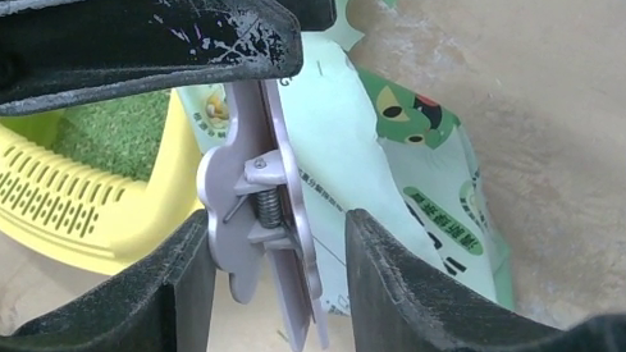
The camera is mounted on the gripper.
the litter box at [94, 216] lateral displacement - 15 cm to the left
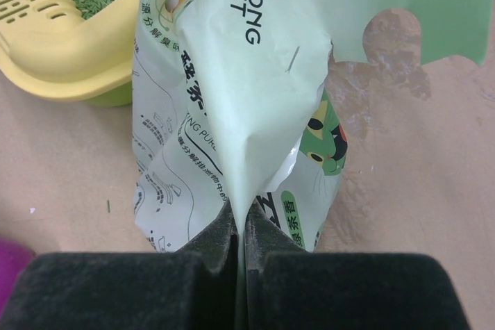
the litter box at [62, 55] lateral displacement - 13 cm to the left
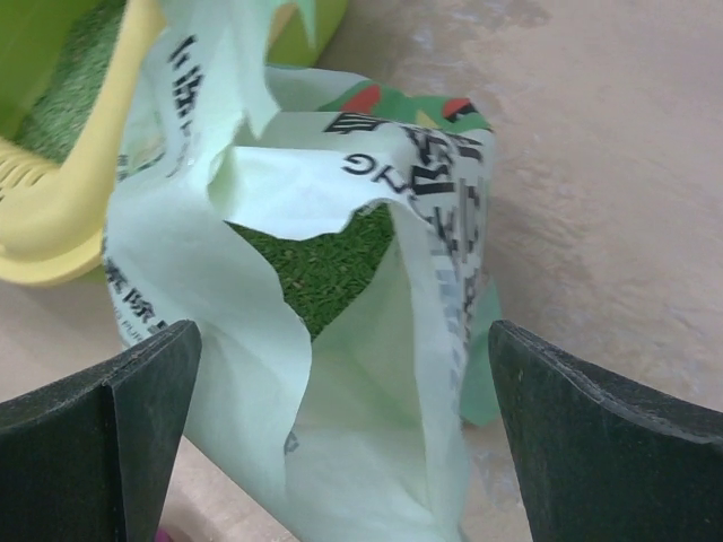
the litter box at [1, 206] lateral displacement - 19 cm to the left
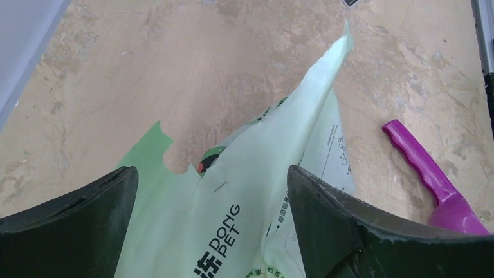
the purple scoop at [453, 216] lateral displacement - 26 cm to the right
